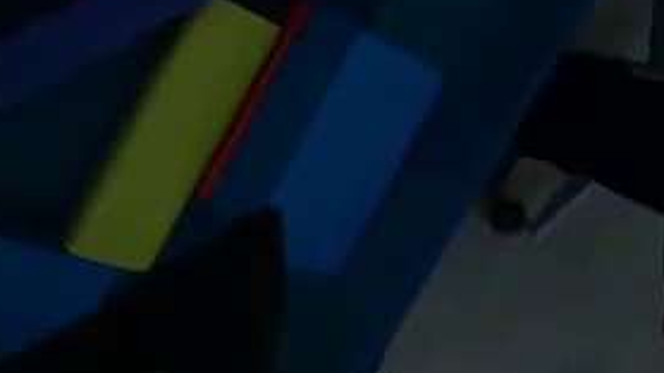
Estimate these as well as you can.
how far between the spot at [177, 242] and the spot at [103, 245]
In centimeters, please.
It comes to 1.9 cm.
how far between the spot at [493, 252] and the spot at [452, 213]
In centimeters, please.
It comes to 110.6 cm.
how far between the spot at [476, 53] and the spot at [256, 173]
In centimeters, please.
It comes to 6.0 cm.
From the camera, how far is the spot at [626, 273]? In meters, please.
About 1.427 m from the camera.
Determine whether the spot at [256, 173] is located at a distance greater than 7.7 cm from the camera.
Yes.
